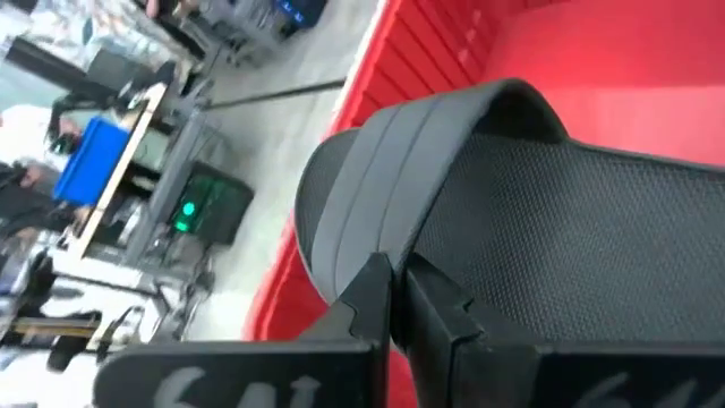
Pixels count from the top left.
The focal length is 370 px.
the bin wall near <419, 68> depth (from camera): 0.41 m
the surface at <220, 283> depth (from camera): 2.42 m
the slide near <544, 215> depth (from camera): 0.13 m
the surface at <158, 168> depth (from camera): 2.62 m
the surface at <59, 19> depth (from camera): 3.39 m
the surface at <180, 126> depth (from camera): 2.67 m
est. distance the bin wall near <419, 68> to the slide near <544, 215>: 0.32 m
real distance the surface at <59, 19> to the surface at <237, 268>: 3.13 m
